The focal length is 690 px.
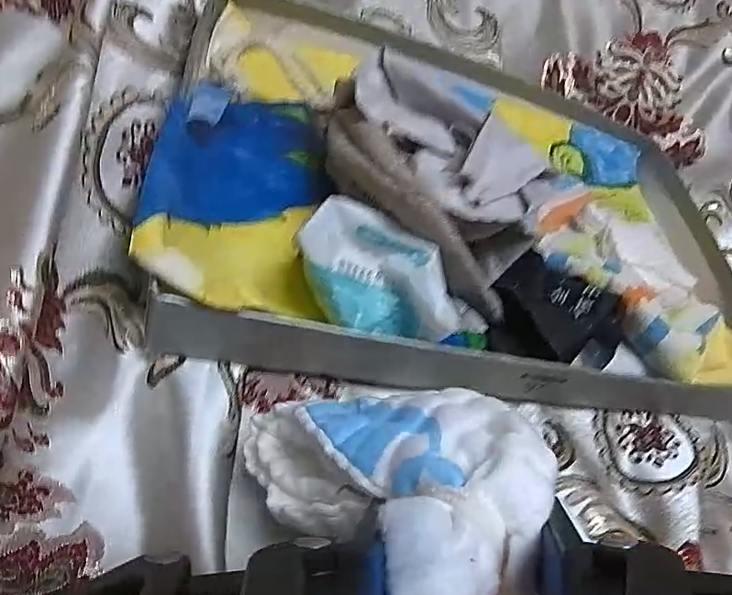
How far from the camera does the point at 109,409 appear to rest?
230 mm

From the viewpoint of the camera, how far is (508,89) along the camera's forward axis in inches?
17.87

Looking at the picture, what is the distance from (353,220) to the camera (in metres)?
0.251

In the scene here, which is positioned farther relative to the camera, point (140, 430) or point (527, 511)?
point (140, 430)

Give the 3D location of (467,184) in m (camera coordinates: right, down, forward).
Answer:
(0.042, -0.048, 0.286)

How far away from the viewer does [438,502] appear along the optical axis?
12.5 centimetres

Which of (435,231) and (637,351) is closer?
(435,231)

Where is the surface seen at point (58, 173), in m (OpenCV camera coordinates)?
(-0.101, -0.041, 0.205)

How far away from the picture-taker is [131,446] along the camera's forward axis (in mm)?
225

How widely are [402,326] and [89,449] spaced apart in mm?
124

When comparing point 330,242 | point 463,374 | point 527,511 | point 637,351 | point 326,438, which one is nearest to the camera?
point 527,511

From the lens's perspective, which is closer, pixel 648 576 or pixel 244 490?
pixel 648 576

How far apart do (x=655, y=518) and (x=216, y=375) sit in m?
0.195

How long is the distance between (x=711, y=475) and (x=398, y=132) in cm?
23.2

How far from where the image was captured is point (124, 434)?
227mm

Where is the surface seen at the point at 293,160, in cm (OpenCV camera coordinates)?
(-3.6, -6.6, 32.9)

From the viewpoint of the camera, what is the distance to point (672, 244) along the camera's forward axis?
1.455 ft

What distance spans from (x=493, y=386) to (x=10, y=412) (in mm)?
190

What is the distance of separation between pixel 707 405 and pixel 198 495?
26.0 centimetres

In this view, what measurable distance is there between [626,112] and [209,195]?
0.353 meters

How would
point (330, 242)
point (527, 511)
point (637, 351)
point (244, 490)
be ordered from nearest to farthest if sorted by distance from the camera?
point (527, 511)
point (244, 490)
point (330, 242)
point (637, 351)

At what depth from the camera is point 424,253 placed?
257mm

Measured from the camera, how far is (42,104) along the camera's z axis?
0.230m
